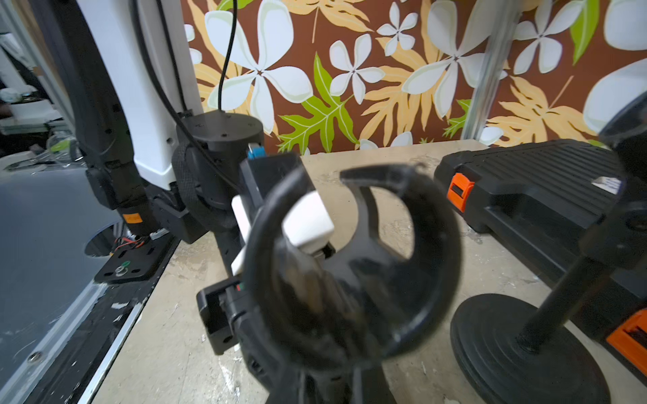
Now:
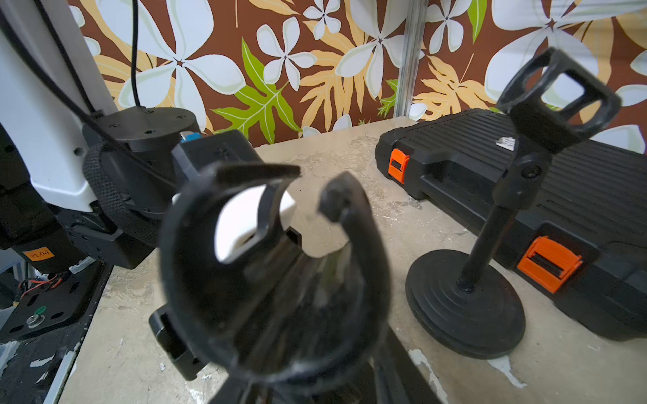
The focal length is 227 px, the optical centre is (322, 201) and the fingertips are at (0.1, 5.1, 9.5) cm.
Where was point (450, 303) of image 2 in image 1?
[504, 360]
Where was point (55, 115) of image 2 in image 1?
[158, 109]
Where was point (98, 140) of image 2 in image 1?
[185, 139]
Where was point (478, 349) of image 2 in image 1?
out of view
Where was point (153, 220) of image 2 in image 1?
[213, 207]
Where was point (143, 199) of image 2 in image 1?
[209, 189]
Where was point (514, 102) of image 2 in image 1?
[624, 135]
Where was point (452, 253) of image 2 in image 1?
[515, 301]
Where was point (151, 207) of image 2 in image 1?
[214, 197]
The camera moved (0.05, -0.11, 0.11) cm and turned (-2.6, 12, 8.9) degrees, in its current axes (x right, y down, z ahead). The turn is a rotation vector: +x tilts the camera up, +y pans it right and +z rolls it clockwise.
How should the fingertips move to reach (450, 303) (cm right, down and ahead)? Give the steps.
Same point in image 1: (504, 360)
Lens distortion: small
With the camera's turn undone = (504, 360) rotated by (2.6, -12, -8.9) degrees = (450, 304)
Parallax in y = 304 − 303 = 1 px, too small to triangulate
Depth by eye ≈ 22.7 cm
Right of the camera ≈ 12.8 cm
Down from the camera ≈ 9.5 cm
Offset = (right, down, depth) − fingertips = (12.8, 9.5, 22.7) − (0.1, 5.1, 9.5) = (12.7, 4.4, 13.2) cm
Would closing now pinch that exact spot? no
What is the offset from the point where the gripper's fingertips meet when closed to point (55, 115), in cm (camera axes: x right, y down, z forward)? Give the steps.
Same point in image 1: (158, 109)
Lens distortion: small
With the camera's turn undone = (158, 109) rotated by (2.6, -12, -8.9) degrees = (49, 112)
Parallax in x = 49 − 55 = -6 px, too small to triangulate
Depth by eye ≈ 14.3 cm
Right of the camera ≈ -16.9 cm
Down from the camera ≈ -5.1 cm
Offset = (right, down, depth) − fingertips = (-16.9, -5.1, 14.3) − (0.1, 5.1, 9.5) = (-17.0, -10.2, 4.8) cm
Would closing now pinch that exact spot? no
